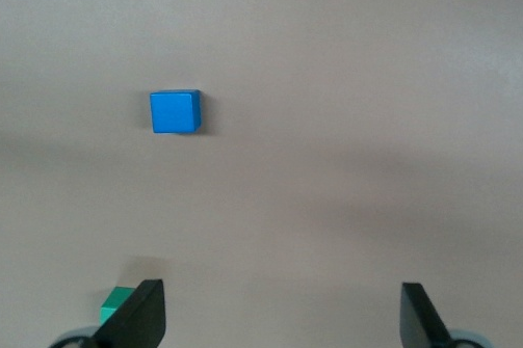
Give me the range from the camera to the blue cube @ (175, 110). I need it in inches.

19

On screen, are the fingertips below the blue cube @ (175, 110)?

yes

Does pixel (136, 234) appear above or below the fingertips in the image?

above

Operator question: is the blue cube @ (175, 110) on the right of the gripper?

no

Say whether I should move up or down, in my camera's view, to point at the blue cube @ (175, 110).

up

